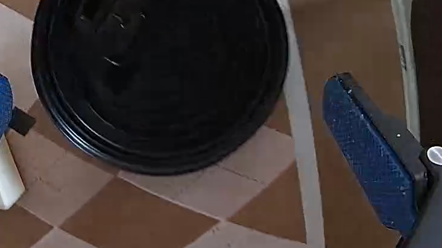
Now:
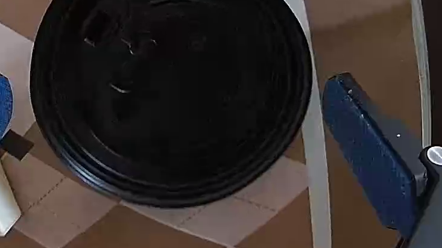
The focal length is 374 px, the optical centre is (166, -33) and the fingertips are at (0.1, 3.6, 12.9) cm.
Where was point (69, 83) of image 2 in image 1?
[67, 60]
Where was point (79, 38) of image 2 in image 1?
[76, 16]
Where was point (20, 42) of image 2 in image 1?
[23, 23]
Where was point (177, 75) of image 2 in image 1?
[165, 47]
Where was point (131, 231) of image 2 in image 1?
[128, 205]
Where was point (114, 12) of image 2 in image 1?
out of view
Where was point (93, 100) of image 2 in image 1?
[90, 73]
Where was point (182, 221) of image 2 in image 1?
[176, 192]
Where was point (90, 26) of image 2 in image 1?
[86, 5]
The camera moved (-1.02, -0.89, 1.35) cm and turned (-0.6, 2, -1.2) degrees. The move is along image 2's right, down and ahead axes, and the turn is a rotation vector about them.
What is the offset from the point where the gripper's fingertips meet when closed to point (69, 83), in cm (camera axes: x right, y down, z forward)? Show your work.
Match in image 1: (67, 60)
Lens distortion: too large to triangulate
Depth ≈ 13.4 cm
Right of the camera ≈ -3.7 cm
Down from the camera ≈ 4.4 cm
Offset = (right, down, depth) - fingertips = (-3.7, 4.4, 13.4) - (0.1, 3.6, 12.9) = (-3.8, 0.8, 0.5) cm
Would the fingertips close on that exact spot? maybe
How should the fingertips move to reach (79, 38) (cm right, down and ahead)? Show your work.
Match in image 1: (76, 16)
Lens distortion: small
Without the rotation = (76, 16) rotated by (0.6, -2, 1.2) degrees = (61, 10)
Disparity in y = 10 - 38 = -28 px
Pixels from centre = 10 - (-33) = 43 px
Depth = (focal length · move down - pixels from centre · move ahead) / disparity = (374 · (-0.89) - 43 · 1.35) / (-28) = (-332.86 - 58.05) / (-28) = -390.91 / (-28) = 14.0 cm
Right of the camera = (x - centre x) · depth / focal length = (79 - 166) · 14.0 / 374 = -3.3 cm
Down from the camera = (y - centre y) · depth / focal length = (38 - (-33)) · 14.0 / 374 = 2.7 cm
Offset = (right, down, depth) - fingertips = (-3.3, 2.7, 14.0) - (0.1, 3.6, 12.9) = (-3.4, -0.9, 1.1) cm
Would the fingertips close on that exact spot? maybe
